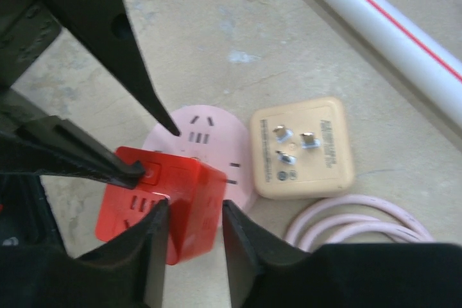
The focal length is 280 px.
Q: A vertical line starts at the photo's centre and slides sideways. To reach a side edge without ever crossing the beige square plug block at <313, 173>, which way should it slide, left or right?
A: left
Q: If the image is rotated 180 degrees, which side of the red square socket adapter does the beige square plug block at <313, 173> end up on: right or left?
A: left
